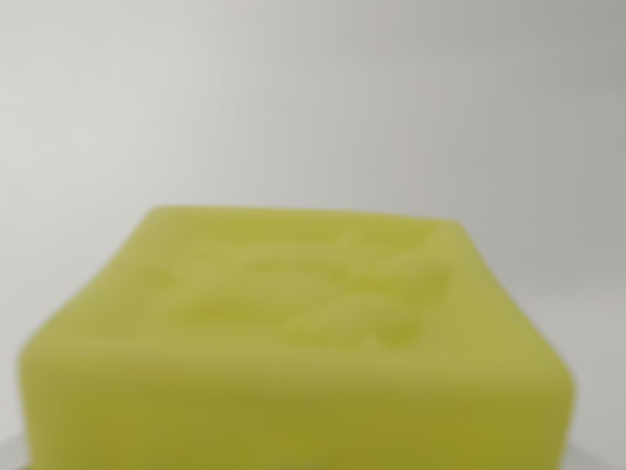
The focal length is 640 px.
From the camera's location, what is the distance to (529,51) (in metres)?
0.341

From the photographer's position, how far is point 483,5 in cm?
33.4

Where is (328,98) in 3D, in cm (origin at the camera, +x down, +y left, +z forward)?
(-7.4, -0.8, 34.9)

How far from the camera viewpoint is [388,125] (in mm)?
354

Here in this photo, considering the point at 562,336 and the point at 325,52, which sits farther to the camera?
the point at 562,336

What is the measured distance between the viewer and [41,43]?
1.112 feet

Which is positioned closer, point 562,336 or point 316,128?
point 316,128

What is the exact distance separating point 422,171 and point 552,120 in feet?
0.242

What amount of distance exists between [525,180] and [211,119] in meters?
0.178

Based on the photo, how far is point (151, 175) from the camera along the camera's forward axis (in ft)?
1.185

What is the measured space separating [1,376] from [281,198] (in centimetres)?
20.6

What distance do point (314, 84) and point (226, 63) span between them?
48 mm

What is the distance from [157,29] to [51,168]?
9.9 cm

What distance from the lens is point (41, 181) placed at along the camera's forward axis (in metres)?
0.362

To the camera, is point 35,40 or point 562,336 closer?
point 35,40

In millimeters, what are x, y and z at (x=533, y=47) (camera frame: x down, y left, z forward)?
(-98, -116, 340)

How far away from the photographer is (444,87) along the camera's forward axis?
0.347m

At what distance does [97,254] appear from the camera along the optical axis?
14.77 inches

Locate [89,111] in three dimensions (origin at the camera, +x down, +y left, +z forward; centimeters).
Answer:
(-6.8, 12.2, 35.0)

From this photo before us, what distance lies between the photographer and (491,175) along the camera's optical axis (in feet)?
1.188

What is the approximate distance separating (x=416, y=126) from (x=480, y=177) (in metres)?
0.047
